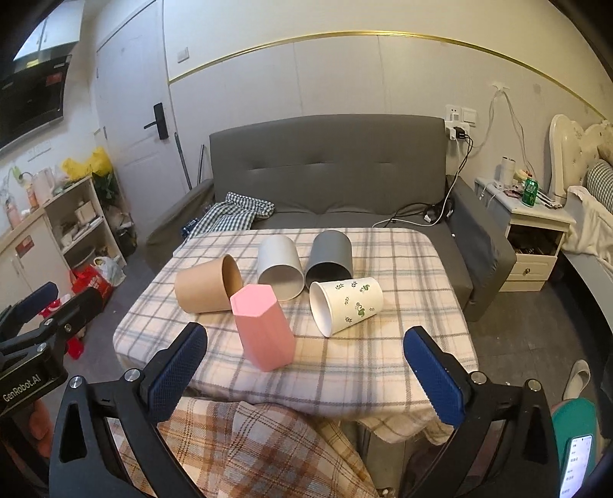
Suppose the picture is shown in a mirror. Does the brown cardboard paper cup located at (207, 284) then appear on the left?
no
Laying a cloth over one half of the frame, left or right, which half leaves the brown cardboard paper cup located at (207, 284) covered?
left
